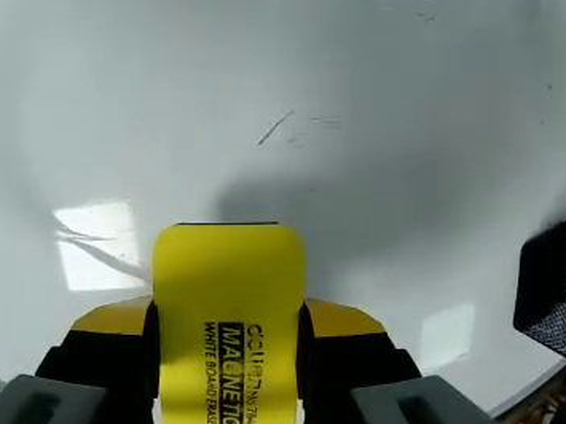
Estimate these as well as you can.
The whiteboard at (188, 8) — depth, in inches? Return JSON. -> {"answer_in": 5.7}
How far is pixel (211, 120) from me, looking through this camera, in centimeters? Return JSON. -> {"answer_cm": 15.6}
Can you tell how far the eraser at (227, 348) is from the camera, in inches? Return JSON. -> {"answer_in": 3.9}
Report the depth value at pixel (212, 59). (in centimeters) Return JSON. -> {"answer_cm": 15.1}
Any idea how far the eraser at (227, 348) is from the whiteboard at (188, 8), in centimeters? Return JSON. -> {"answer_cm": 15.8}
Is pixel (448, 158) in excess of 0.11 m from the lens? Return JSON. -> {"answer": true}
